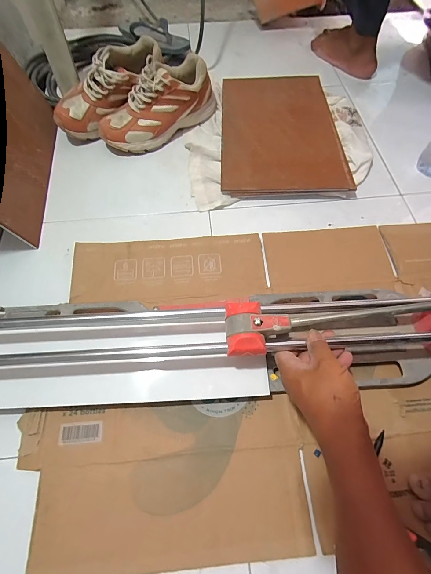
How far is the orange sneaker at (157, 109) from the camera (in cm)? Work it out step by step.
Edge pixels: (99, 135), (207, 70)
Physical span parallel to the image plane: about 27.9 cm
Apparent span = sqrt((207 - 99)^2 + (135 - 70)^2) = 126 px
Focal length: about 280 px
Depth = focal length * physical span / apparent span = 280 * 27.9 / 126 = 62.0 cm
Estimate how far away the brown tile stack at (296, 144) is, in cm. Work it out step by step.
Edge pixels: (220, 186), (356, 186)
Physical span parallel to the image plane: about 31.7 cm
Apparent span = 356 - 220 = 136 px
Depth = focal length * physical span / apparent span = 280 * 31.7 / 136 = 65.3 cm
